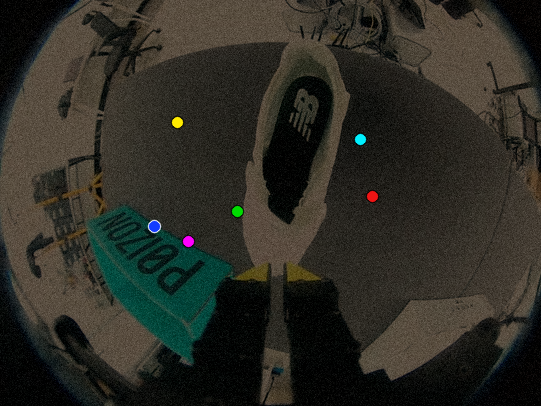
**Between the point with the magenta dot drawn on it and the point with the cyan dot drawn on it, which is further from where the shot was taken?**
The point with the magenta dot drawn on it.

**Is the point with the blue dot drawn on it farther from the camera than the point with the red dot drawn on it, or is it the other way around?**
The point with the blue dot drawn on it.

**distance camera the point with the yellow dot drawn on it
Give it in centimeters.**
Approximately 28.5 centimetres.

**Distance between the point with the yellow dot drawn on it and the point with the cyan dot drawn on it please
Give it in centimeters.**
Approximately 32.1 centimetres.

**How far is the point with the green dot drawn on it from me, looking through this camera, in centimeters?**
Approximately 29.1 centimetres.

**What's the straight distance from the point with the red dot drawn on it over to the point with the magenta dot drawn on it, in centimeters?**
Approximately 35.8 centimetres.

